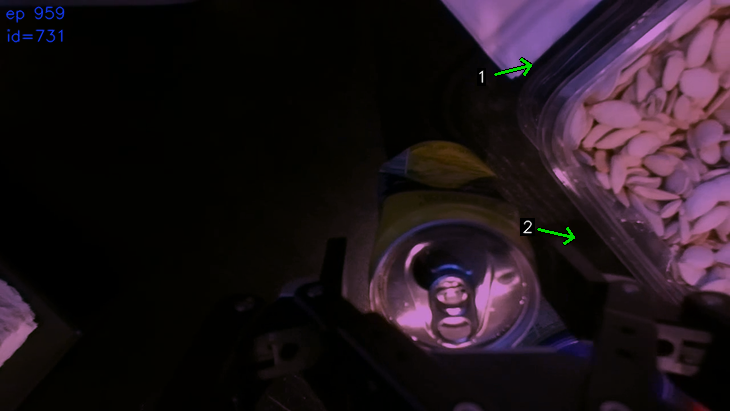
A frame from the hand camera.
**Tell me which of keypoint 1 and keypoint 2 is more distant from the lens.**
Keypoint 2 is farther.

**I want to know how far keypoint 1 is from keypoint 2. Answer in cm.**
Around 11.6 cm, point to point.

